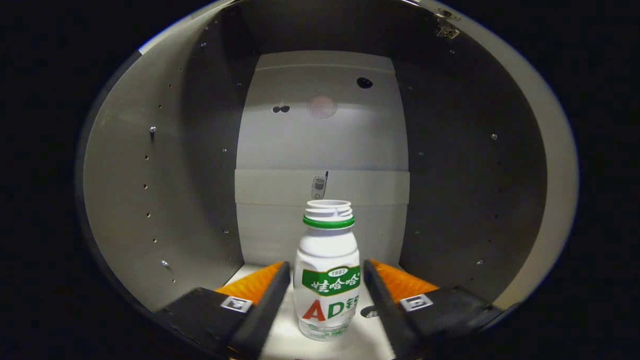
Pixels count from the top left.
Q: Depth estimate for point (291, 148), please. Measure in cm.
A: 30.9 centimetres
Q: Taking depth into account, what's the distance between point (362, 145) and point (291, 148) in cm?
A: 13.6 centimetres
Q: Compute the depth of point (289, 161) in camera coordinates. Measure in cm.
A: 30.8 centimetres
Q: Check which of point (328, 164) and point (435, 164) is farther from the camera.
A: point (328, 164)
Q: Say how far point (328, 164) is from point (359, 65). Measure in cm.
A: 29.8 centimetres
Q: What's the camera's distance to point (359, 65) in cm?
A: 31.3 centimetres
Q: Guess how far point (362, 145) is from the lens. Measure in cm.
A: 31.3 centimetres
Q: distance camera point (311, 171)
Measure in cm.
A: 30.7 centimetres
